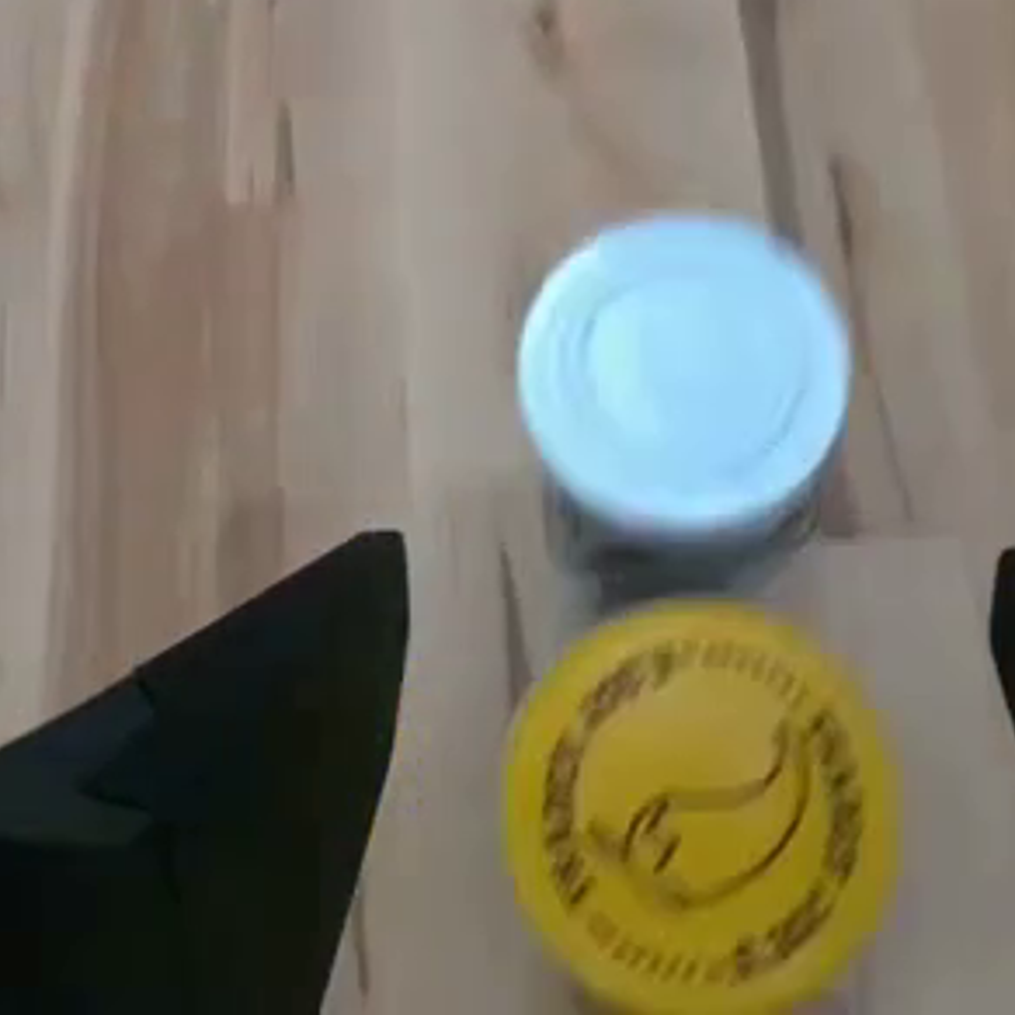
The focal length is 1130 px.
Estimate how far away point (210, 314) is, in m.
0.271
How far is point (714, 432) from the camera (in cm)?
14.8
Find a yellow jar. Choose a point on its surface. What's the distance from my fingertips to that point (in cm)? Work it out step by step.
Where the fingertips would meet: at (711, 592), depth ≈ 10.9 cm
Yellow jar: at (703, 783), depth ≈ 13.2 cm
Forward = object depth - fingertip depth = 13.2 - 10.9 = 2.3 cm
Right of the fingertips ≈ 0.1 cm
Down from the fingertips ≈ 2.7 cm
Distance = √(forward² + right² + down²) = √(2.3² + 0.1² + 2.7²) = 3.5 cm
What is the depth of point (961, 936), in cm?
22.5
